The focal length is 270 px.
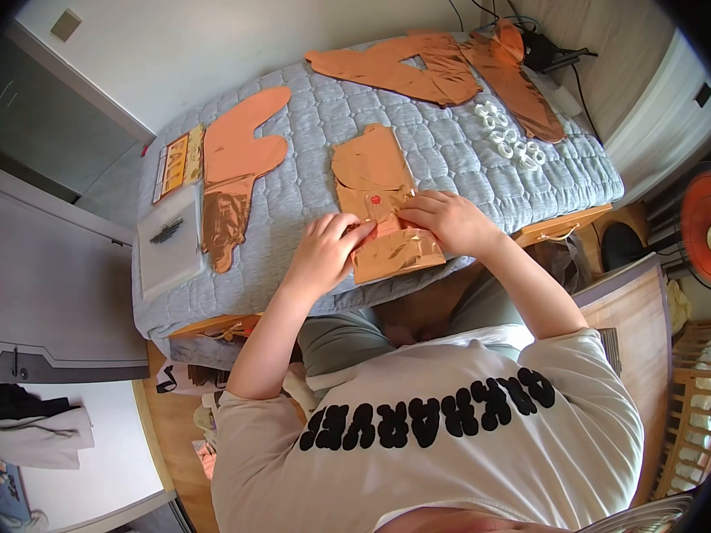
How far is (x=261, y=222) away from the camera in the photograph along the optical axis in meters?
0.461

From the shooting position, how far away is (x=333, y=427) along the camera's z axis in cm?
26.0

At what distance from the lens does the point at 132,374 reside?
3.594ft

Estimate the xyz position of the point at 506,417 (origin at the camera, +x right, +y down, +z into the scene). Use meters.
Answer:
(0.145, 0.140, 0.199)

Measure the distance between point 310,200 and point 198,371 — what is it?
3.458ft

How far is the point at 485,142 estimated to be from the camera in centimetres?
42.1

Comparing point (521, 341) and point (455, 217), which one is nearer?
point (455, 217)

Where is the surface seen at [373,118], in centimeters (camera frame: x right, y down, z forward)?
(3.8, -28.7, 47.4)

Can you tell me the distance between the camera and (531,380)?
23.9cm

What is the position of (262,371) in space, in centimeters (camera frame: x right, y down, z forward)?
(-14.1, 16.0, 37.6)

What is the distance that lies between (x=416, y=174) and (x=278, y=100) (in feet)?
1.222

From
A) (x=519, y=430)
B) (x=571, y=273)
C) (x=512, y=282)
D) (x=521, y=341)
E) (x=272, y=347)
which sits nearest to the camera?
(x=519, y=430)

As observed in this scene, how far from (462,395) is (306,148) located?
0.475 m

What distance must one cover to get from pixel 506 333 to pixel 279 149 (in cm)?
61.0

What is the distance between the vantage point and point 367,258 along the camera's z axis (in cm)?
37.8

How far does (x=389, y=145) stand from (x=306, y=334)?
0.458 m

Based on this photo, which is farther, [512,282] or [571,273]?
[571,273]

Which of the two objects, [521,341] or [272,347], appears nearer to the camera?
[272,347]

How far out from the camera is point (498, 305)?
56.2 centimetres

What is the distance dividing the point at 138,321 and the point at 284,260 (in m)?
0.405

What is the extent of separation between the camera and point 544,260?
0.889 metres

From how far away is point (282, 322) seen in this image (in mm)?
384

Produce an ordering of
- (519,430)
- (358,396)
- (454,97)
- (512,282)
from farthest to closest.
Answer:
(454,97) > (512,282) > (358,396) > (519,430)
